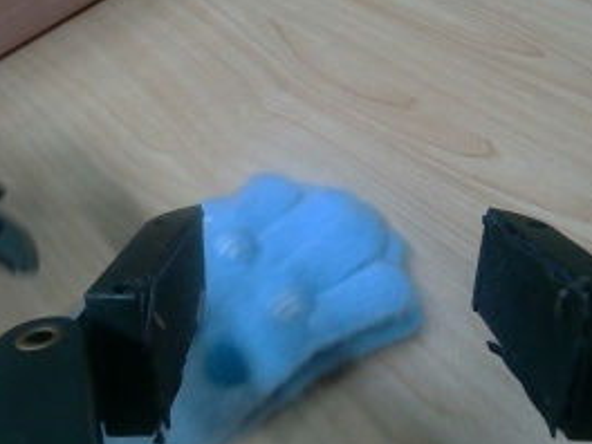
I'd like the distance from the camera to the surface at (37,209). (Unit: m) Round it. 0.21 m.
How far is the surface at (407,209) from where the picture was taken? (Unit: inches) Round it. 7 in.
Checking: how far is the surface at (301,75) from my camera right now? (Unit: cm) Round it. 24 cm.
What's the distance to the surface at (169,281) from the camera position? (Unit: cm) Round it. 8 cm.
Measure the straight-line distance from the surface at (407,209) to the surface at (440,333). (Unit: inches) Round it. 2 in.
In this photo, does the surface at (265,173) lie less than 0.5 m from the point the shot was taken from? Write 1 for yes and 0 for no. 1
